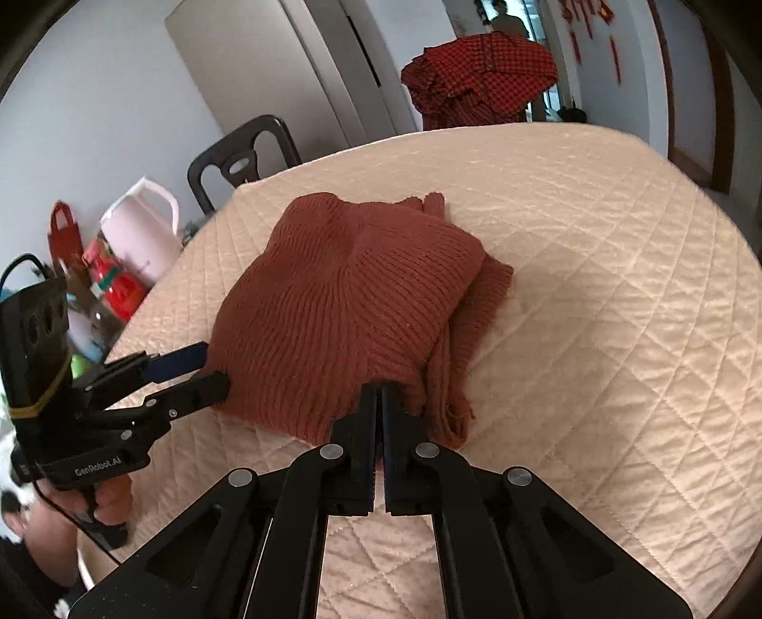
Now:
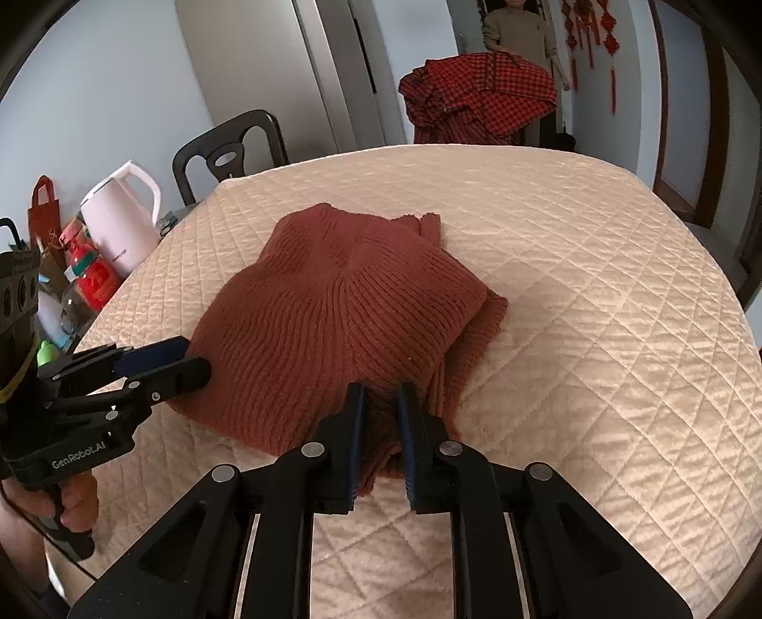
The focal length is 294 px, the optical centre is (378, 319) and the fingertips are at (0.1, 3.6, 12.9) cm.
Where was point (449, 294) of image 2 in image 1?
[447, 267]
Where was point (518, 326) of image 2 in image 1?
[525, 293]
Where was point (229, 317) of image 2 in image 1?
[243, 314]
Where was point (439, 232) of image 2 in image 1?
[442, 210]
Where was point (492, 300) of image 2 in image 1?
[497, 268]
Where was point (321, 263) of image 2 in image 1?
[327, 252]
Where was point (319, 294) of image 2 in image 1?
[325, 280]
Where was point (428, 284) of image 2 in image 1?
[431, 259]
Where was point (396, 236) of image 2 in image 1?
[399, 218]
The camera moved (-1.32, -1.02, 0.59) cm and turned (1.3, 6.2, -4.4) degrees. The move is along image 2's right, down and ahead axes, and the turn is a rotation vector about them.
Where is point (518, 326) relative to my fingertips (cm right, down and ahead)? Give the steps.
Match in image 1: (525, 293)
Lens distortion: too large to triangulate
Depth ≈ 16.4 cm
Right of the camera ≈ 8.5 cm
Down from the camera ≈ 0.4 cm
Offset = (right, down, depth) − fingertips = (8.5, 0.4, 16.4) − (0.1, 3.6, 12.9) = (8.4, -3.2, 3.5) cm
Between the fingers? no
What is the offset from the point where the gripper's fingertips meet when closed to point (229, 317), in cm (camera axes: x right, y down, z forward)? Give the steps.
Match in image 1: (243, 314)
Lens distortion: too large to triangulate
Depth ≈ 15.9 cm
Right of the camera ≈ -8.9 cm
Down from the camera ≈ -0.1 cm
Offset = (right, down, depth) − fingertips = (-8.9, -0.1, 15.9) − (0.1, 3.6, 12.9) = (-9.0, -3.7, 3.0) cm
Between the fingers? no
